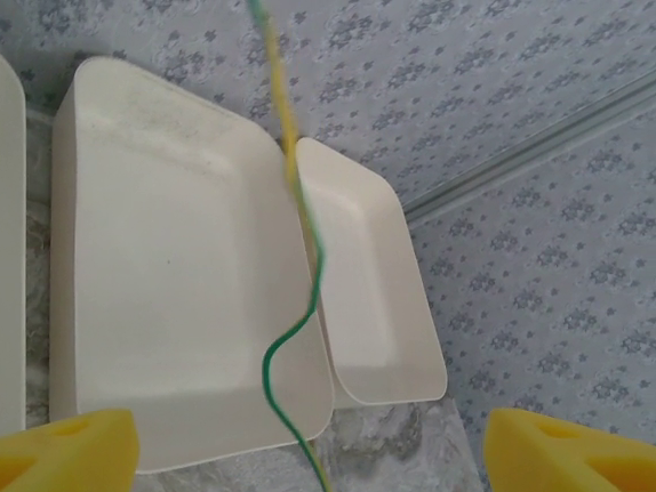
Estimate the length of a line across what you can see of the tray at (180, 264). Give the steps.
Actual size ≈ 25.5 cm
Edges: (51, 264), (307, 267)
Size in pixels = √((307 − 51)² + (267 − 264)²) = 256 px
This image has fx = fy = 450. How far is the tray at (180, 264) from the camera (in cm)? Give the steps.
Distance = focal length × actual size / size in pixels = 450 × 25.5 / 256 = 44.8 cm
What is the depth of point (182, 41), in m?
0.422
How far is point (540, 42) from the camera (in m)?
0.548
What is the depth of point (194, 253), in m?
0.491
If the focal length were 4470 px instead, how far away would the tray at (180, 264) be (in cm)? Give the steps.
Distance = focal length × actual size / size in pixels = 4470 × 25.5 / 256 = 445.3 cm
